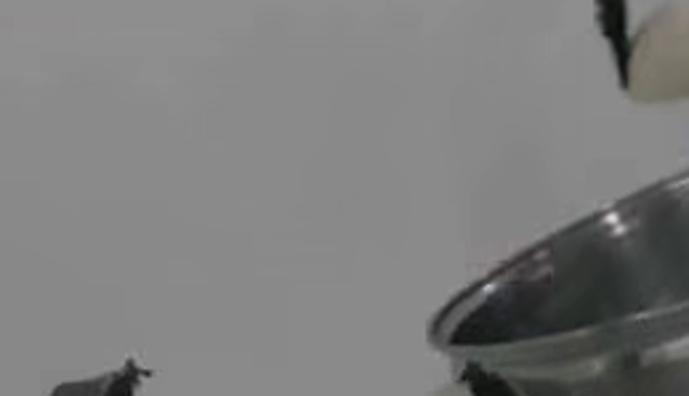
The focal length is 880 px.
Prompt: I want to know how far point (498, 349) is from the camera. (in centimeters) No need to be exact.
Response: About 32 cm.

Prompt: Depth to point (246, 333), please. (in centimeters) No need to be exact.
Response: It's about 68 cm away.

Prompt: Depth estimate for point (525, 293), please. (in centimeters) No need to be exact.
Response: I'd estimate 50 cm.

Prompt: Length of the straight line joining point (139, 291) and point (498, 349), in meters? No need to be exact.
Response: It's about 0.40 m.

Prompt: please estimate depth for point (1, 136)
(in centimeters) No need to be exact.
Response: Roughly 64 cm.

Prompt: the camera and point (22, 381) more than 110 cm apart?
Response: no

